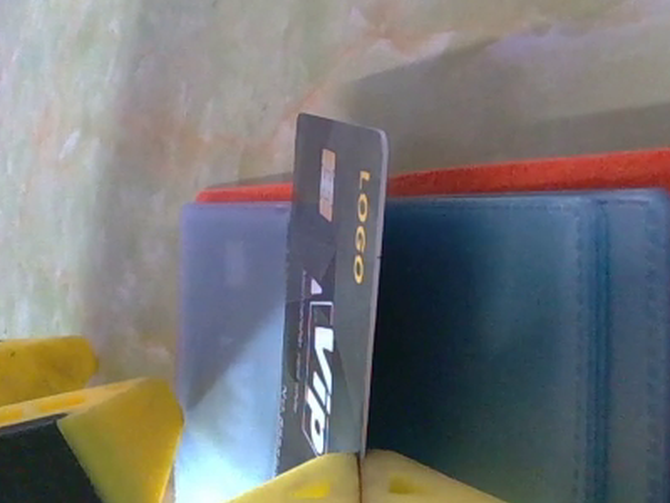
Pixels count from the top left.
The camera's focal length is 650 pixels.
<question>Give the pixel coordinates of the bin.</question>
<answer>No bin in this image.</answer>
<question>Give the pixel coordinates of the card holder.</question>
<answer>column 528, row 332</answer>
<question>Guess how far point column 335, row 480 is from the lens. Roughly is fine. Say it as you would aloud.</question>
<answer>Eight centimetres.</answer>
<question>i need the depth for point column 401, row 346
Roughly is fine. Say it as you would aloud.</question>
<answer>Ten centimetres.</answer>
